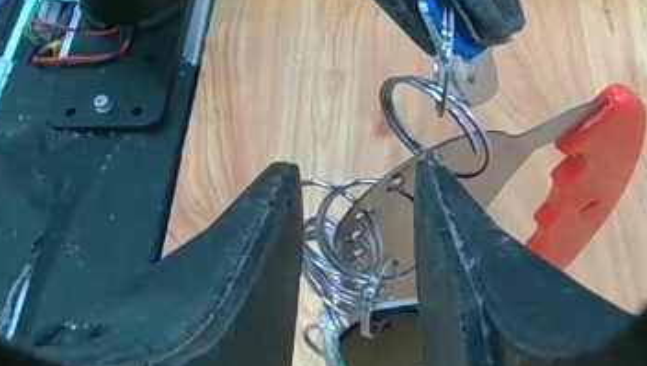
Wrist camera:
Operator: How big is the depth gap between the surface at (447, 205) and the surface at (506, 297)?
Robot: 3.3 cm
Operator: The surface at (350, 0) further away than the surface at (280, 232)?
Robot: Yes
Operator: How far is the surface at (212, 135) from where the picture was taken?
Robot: 45.8 cm
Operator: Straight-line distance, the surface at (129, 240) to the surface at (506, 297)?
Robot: 36.2 cm
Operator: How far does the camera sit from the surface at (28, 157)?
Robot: 45.9 cm
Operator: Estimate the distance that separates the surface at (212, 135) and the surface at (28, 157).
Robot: 10.5 cm
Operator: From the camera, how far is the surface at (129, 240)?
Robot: 42.6 cm
